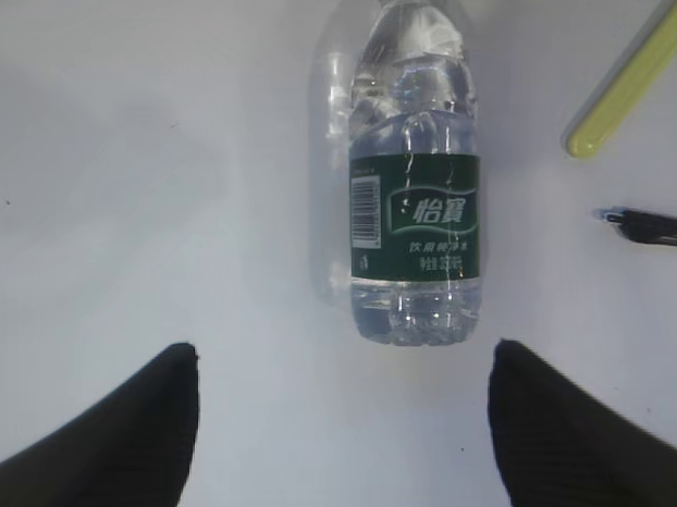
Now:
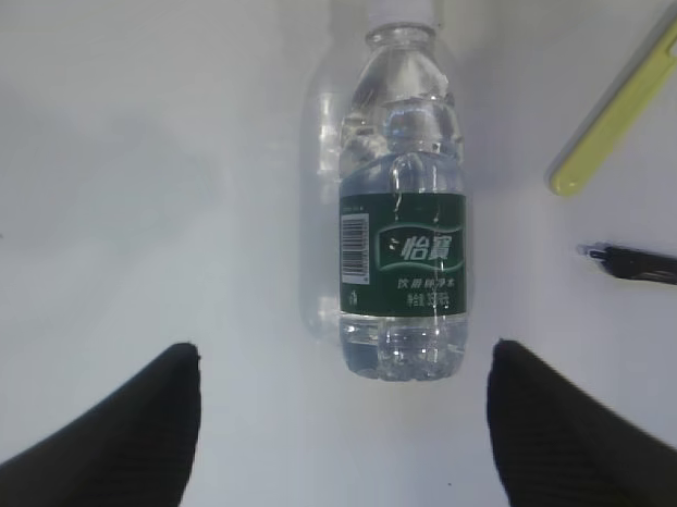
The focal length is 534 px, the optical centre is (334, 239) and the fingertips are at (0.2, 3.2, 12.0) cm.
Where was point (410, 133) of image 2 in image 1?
[422, 93]
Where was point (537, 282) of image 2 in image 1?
[552, 247]
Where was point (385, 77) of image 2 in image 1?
[396, 34]
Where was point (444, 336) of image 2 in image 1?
[457, 301]
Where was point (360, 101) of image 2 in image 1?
[370, 61]
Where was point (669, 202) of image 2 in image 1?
out of view
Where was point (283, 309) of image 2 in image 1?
[293, 275]
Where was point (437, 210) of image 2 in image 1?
[450, 171]
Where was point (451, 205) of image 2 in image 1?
[464, 166]
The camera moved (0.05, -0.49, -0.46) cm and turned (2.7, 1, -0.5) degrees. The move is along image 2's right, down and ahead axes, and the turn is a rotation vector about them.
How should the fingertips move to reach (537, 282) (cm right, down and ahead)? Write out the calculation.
In image 1: (552, 247)
Lens distortion: small
Corrected for the turn = (552, 247) rotated by (-2.7, -1, 0.5) degrees = (541, 274)
Disparity in y = 274 - 282 = -8 px, too small to triangulate
Depth ≈ 29.2 cm
Right of the camera = (x - centre x) * depth / focal length = (537 - 334) * 29.2 / 534 = 11.1 cm
Down from the camera = (y - centre y) * depth / focal length = (282 - 239) * 29.2 / 534 = 2.4 cm
Offset = (right, down, depth) - fingertips = (11.1, 2.4, 29.2) - (0.2, 3.2, 12.0) = (10.9, -0.8, 17.2) cm
Between the fingers? no
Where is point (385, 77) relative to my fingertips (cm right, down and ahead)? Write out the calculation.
In image 1: (396, 34)
Lens distortion: small
Corrected for the turn = (396, 34) rotated by (-2.7, -1, 0.5) degrees = (387, 63)
Disparity in y = 63 - 77 = -14 px
Pixels from centre = 63 - 239 = -176 px
Depth = (focal length * move down - pixels from centre * move ahead) / disparity = (534 * (-0.49) - (-176) * (-0.46)) / (-14) = (-261.66 - 80.96) / (-14) = -342.62 / (-14) = 24.5 cm
Right of the camera = (x - centre x) * depth / focal length = (385 - 334) * 24.5 / 534 = 2.3 cm
Down from the camera = (y - centre y) * depth / focal length = (77 - 239) * 24.5 / 534 = -7.4 cm
Offset = (right, down, depth) - fingertips = (2.3, -7.4, 24.5) - (0.2, 3.2, 12.0) = (2.1, -10.6, 12.5) cm
Between the fingers? no
